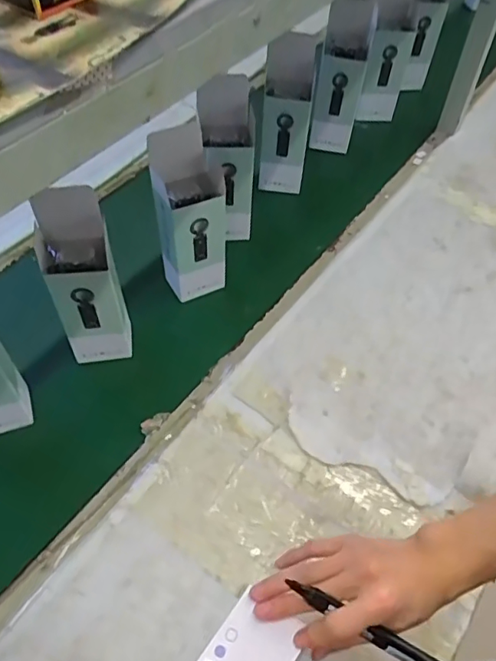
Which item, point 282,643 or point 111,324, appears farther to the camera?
point 111,324

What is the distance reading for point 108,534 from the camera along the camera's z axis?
0.62 m

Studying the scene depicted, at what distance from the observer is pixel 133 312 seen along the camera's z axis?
0.81 metres

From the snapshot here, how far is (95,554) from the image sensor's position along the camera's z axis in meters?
0.61

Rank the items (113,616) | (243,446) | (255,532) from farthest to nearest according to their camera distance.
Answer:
(243,446) → (255,532) → (113,616)

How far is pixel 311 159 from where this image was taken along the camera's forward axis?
1166 millimetres

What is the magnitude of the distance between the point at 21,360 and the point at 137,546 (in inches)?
19.57

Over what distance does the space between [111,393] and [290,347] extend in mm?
276

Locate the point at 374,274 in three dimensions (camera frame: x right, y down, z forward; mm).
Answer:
(211, -93, 894)

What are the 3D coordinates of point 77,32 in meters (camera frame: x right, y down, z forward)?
(-0.118, -0.206, 0.373)

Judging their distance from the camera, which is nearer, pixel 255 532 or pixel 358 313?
pixel 255 532

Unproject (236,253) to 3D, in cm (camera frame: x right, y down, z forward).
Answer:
(-2.1, -13.9, 96.8)

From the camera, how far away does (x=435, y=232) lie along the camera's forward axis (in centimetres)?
95.7

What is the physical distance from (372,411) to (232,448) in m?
0.21

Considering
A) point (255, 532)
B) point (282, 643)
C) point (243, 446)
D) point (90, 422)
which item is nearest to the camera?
point (282, 643)

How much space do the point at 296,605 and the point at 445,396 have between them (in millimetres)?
453

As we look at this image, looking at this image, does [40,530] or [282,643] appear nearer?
[282,643]

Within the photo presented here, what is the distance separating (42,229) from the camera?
0.66m

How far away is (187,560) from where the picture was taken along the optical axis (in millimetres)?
609

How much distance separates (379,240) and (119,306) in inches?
19.14

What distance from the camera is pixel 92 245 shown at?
2.229 ft

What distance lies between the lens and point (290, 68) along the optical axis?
93.5 centimetres

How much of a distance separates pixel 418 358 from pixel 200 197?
40.0 cm
